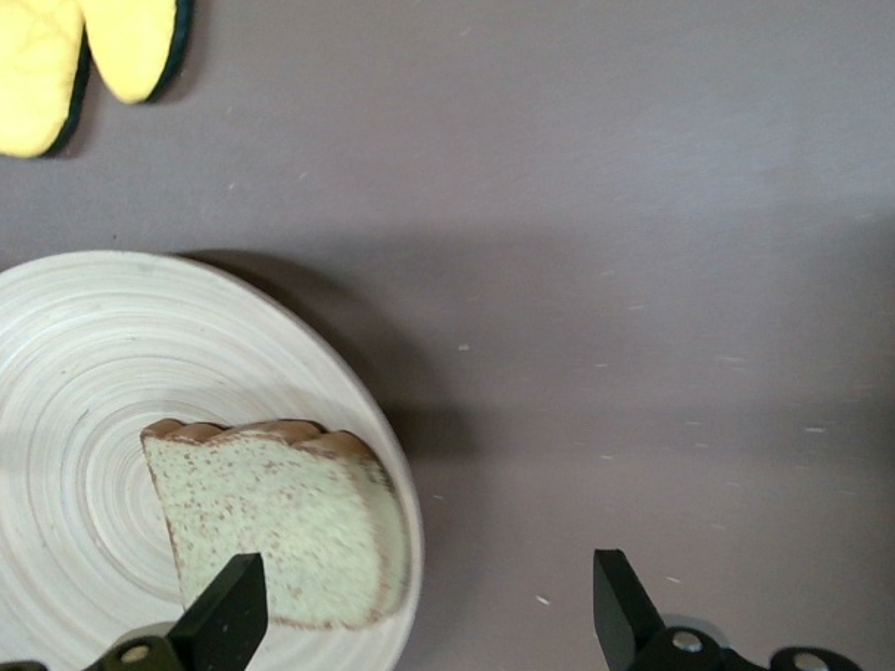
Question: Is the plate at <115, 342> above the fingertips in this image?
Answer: Yes.

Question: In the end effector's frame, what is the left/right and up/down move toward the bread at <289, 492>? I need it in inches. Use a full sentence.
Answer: Aligning the claw with the bread at <289, 492> in gripper coordinates takes 3.0 in to the left and 0.8 in down.

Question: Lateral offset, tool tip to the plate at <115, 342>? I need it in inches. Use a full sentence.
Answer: Centering the tool tip on the plate at <115, 342> calls for a sideways translation of 6.8 in to the left.

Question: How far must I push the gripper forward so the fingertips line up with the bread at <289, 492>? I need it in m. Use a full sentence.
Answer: The fingertips would come level with the bread at <289, 492> after a forward move of 0.115 m.

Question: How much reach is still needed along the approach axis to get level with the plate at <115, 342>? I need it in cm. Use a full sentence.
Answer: Projected onto the approach axis, the distance from the fingertips to the plate at <115, 342> comes to 14.3 cm.

